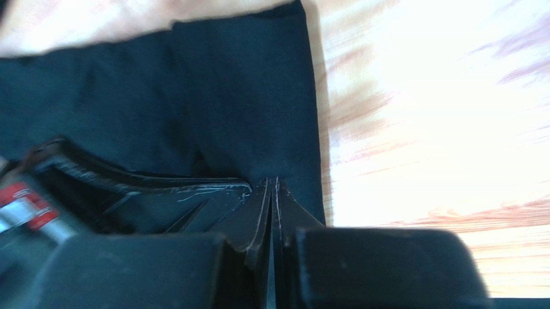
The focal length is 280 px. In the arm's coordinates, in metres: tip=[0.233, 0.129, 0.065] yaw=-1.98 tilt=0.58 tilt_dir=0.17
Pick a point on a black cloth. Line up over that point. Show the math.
Black cloth: at (184, 101)
Spot straight below the gripper: (293, 153)
Gap right in the picture ≈ -0.082 m
Gap up in the picture ≈ 0.032 m
Picture right, in the arm's axes = (cos(yaw), sin(yaw)) = (cos(-1.98), sin(-1.98)) = (-0.398, -0.917)
Picture up, in the arm's axes = (-sin(yaw), cos(yaw)) = (0.917, -0.398)
Move = gap right × picture right + gap up × picture up = -0.082 × (-0.398, -0.917) + 0.032 × (0.917, -0.398) = (0.062, 0.062) m
Goal = tip + move = (0.233, 0.129) + (0.062, 0.062) = (0.295, 0.191) m
Length of the move = √(0.062² + 0.062²) = 0.088 m
Lined up already (within 0.02 m)? 0.088 ≥ 0.02, so no
